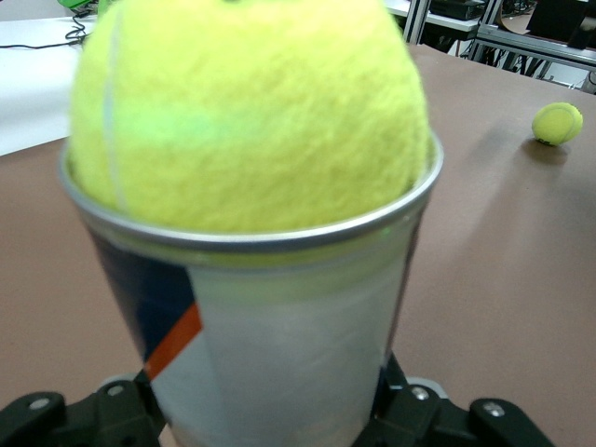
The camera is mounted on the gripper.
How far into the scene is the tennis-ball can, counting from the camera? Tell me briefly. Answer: Estimated at 7.8 centimeters.
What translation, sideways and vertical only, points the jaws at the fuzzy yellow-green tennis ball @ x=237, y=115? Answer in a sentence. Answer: Move the gripper 0.1 centimeters to the left and 9.0 centimeters up.
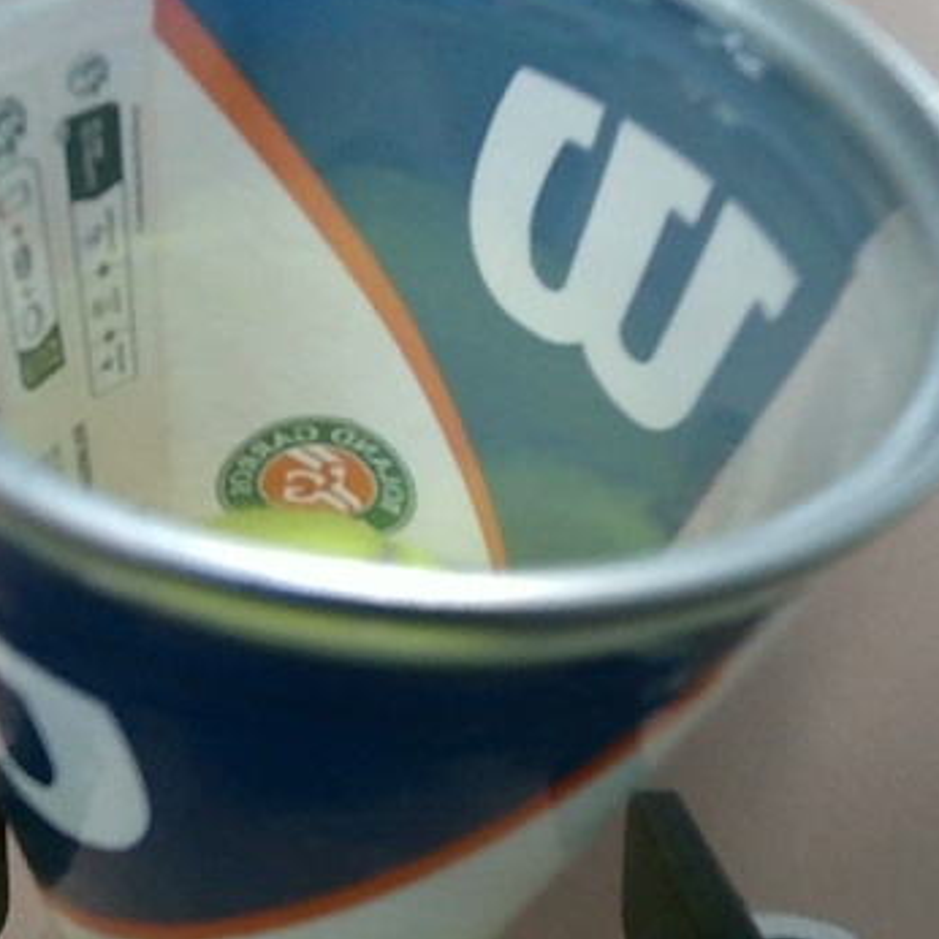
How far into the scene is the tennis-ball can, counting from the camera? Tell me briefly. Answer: Estimated at 15.1 centimeters.
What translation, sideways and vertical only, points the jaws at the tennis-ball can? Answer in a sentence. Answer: Move the gripper 1.4 centimeters to the left and 10.4 centimeters up.
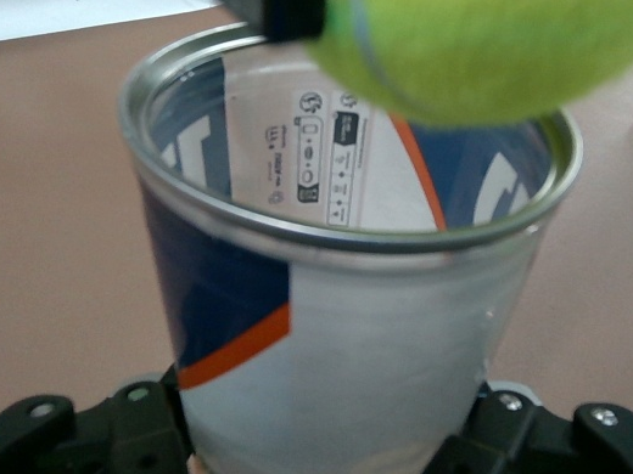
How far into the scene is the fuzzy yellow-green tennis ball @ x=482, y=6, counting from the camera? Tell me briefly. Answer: Estimated at 6.3 centimeters.
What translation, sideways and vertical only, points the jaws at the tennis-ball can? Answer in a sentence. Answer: Move the gripper 0.8 centimeters to the right and 6.2 centimeters up.
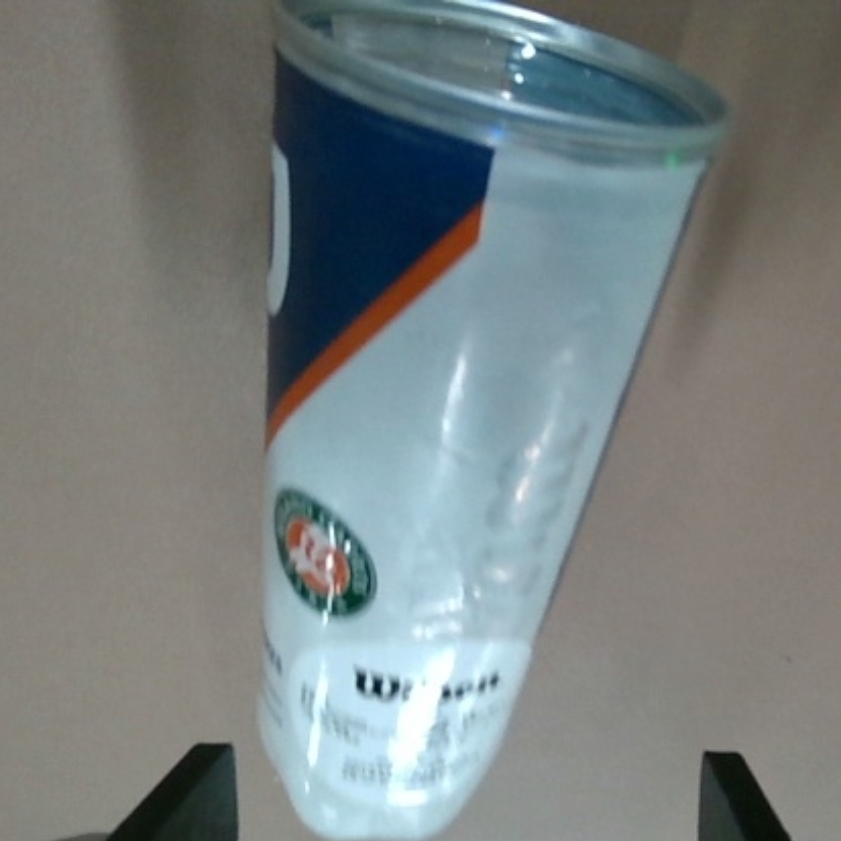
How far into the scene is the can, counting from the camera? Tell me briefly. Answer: Estimated at 10.7 centimeters.
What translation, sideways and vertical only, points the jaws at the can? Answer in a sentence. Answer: Move the gripper 0.6 centimeters to the right and 11.2 centimeters up.
